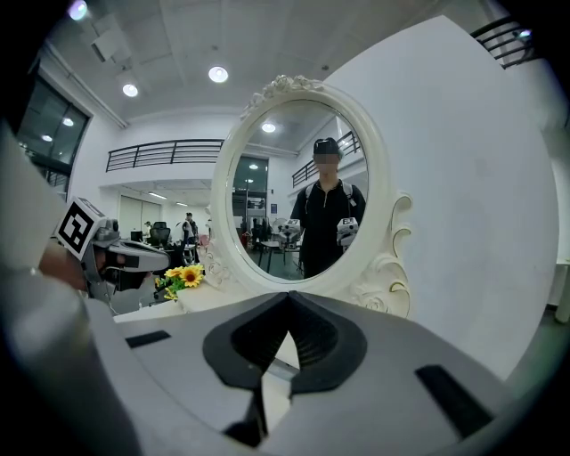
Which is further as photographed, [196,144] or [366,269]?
[196,144]

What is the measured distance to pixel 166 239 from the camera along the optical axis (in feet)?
8.44

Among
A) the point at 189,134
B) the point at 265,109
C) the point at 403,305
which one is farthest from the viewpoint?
the point at 189,134

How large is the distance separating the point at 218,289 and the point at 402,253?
57.8cm

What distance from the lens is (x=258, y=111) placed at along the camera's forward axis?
37.9 cm

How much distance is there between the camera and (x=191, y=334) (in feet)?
0.13

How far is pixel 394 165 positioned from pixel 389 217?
0.354 feet

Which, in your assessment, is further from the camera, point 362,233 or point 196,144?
point 196,144

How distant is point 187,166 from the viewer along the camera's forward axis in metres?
3.01

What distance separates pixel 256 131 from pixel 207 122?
15.202 ft

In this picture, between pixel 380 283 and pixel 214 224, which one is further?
pixel 214 224

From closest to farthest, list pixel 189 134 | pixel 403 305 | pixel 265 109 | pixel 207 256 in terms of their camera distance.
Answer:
pixel 403 305 < pixel 265 109 < pixel 207 256 < pixel 189 134

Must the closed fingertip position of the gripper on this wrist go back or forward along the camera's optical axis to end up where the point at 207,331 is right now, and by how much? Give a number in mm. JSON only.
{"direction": "back", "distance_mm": 63}

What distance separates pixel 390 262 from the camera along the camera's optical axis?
22.1cm

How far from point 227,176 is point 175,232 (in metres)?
2.19

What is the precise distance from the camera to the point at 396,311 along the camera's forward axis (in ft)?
0.69

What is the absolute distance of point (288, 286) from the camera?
33.4cm

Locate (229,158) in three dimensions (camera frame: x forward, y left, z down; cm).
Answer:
(44.4, 21.6, -25.4)

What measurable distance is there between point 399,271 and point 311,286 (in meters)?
0.19

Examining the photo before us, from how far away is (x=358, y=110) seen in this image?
0.772 feet

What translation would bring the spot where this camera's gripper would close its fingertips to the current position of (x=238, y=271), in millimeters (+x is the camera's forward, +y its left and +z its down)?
(283, 146, 84)

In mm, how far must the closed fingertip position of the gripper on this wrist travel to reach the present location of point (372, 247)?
219

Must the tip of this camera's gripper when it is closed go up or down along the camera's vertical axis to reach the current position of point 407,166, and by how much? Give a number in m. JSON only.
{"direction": "up", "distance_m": 0.176}

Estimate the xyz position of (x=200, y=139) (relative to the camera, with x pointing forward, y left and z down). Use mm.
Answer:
(3115, 2528, -2545)

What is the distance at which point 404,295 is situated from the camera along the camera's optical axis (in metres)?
0.21

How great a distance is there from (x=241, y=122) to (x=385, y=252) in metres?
0.58

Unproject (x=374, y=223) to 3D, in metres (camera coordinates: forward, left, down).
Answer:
(0.240, -0.171, -0.006)
